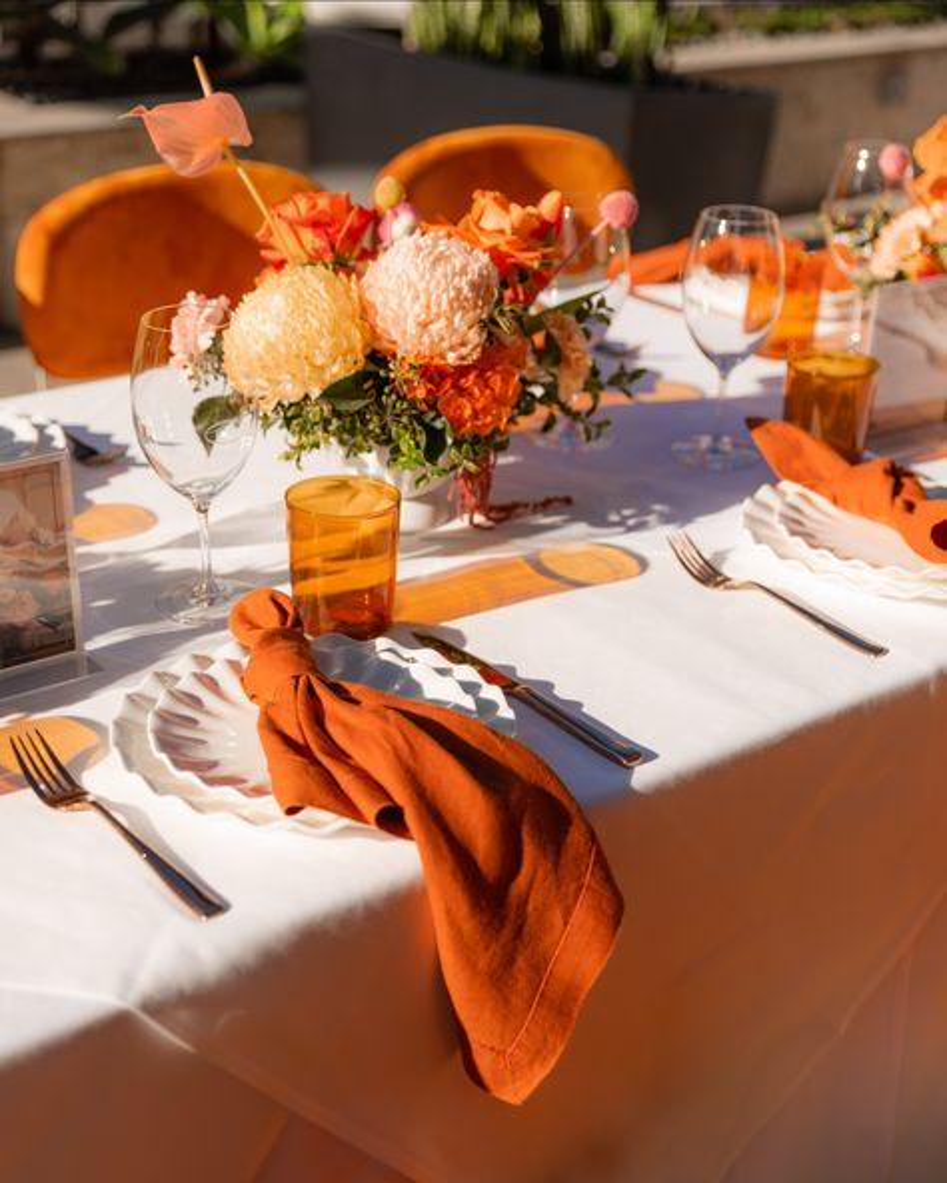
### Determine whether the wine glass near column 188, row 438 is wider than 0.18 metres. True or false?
False

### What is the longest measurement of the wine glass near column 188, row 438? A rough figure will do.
0.2 metres

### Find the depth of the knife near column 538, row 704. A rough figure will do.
1.6 metres

